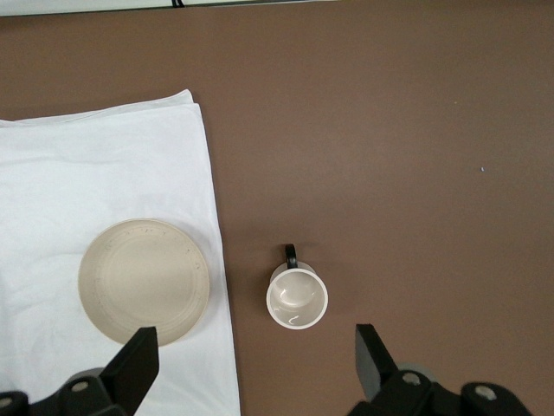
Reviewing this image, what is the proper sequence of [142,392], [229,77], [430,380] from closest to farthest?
1. [430,380]
2. [142,392]
3. [229,77]

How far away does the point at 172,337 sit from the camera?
1.896ft

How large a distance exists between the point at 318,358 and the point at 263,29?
1.953 feet

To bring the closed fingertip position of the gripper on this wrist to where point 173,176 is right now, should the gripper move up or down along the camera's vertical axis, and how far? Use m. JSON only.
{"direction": "up", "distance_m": 0.118}

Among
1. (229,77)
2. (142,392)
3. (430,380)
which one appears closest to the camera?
(430,380)

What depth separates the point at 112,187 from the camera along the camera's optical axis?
0.590m

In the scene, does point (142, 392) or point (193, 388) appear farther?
point (193, 388)

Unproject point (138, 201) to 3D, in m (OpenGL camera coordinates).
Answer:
(-0.248, 0.014, -0.591)

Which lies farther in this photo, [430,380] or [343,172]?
[343,172]

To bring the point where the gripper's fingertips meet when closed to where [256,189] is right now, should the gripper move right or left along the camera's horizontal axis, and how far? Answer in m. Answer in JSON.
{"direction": "left", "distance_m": 0.029}

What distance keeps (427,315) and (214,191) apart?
444mm

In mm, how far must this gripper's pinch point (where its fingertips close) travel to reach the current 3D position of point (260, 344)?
479

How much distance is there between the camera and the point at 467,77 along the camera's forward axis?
588 millimetres

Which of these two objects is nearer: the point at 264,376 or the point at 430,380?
the point at 430,380

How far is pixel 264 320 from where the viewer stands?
0.603m

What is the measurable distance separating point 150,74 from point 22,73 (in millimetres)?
226

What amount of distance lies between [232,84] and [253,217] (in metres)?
0.237

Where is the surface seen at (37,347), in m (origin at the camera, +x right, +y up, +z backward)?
(-0.433, -0.247, -0.595)

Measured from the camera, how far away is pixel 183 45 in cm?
58.5

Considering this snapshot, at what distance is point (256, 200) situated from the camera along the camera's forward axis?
1.950ft

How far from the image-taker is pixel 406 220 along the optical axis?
0.596 metres

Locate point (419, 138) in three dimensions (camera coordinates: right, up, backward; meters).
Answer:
(0.248, 0.126, -0.591)

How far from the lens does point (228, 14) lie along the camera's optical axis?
583mm

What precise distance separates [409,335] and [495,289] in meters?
0.177

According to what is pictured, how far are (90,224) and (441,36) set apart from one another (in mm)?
705

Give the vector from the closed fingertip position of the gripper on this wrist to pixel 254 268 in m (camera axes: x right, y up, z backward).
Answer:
(-0.033, -0.045, -0.435)

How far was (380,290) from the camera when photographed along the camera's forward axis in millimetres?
601
